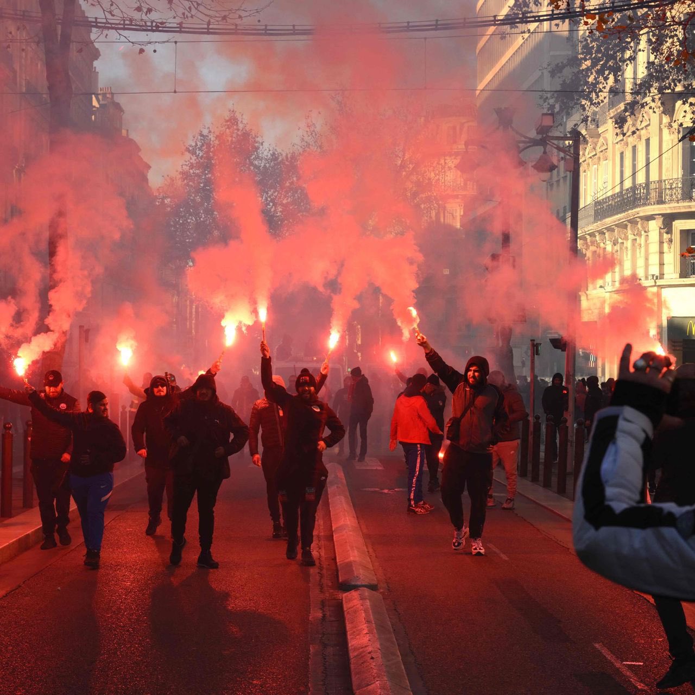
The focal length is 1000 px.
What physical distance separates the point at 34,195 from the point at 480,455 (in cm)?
1323

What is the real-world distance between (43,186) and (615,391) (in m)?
17.0

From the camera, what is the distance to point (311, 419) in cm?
891

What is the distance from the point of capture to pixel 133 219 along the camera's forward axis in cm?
6184

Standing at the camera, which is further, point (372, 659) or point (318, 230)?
point (318, 230)

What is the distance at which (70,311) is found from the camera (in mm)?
17641

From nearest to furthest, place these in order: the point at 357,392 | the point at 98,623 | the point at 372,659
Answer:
the point at 372,659
the point at 98,623
the point at 357,392

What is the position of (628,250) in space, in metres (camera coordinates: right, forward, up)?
(11.82, 42.12, 4.08)

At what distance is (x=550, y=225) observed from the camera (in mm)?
43188

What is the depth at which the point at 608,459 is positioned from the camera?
2.42 metres

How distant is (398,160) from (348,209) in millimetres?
9564

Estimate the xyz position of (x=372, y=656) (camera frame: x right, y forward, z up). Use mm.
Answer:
(139, 5652, -1742)

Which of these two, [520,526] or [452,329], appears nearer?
[520,526]

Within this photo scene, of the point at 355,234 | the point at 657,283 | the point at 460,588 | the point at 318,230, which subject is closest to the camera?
the point at 460,588

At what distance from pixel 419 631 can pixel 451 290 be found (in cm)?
3287

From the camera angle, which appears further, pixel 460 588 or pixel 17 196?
pixel 17 196

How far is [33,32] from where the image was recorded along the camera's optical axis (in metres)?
43.2

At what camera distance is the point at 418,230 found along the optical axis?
44688mm

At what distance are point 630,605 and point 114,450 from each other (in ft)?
14.6

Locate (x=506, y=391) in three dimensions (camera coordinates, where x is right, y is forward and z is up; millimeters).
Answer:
(2047, 12906, -563)

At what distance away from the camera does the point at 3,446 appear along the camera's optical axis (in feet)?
36.0

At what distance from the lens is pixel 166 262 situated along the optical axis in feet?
183

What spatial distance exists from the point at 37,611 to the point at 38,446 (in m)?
3.01
